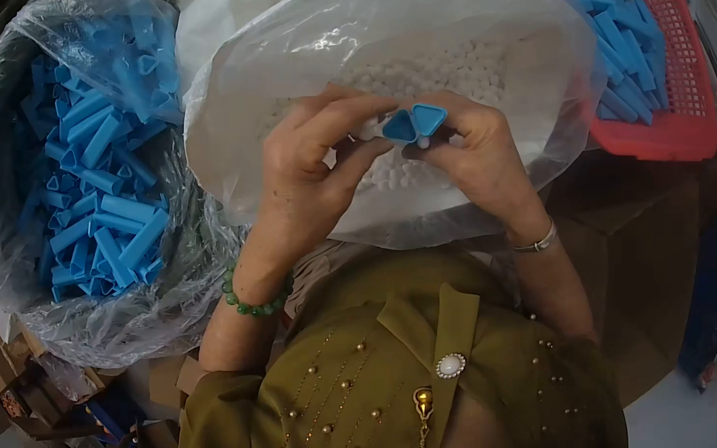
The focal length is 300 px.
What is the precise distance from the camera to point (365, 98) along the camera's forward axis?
0.175 metres

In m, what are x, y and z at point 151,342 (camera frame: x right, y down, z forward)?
(-0.312, 0.176, 0.351)

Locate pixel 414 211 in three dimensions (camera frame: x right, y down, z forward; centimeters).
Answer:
(5.6, -1.3, 30.0)

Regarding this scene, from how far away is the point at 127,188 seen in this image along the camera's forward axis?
35.6 cm

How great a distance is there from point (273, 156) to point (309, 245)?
67mm

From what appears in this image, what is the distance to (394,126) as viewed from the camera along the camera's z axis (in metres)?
0.238

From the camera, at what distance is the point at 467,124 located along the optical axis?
7.80 inches

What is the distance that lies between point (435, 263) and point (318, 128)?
0.692 feet

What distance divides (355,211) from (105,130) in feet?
1.059

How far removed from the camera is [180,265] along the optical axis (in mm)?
357

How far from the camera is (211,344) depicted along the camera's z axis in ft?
0.824

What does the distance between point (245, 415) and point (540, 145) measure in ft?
1.175

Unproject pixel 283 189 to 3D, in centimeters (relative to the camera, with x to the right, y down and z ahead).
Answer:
(-4.4, -2.1, 17.3)

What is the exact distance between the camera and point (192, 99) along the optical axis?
169 millimetres

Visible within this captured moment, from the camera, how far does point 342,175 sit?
190mm

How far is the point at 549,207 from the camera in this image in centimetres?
52.7
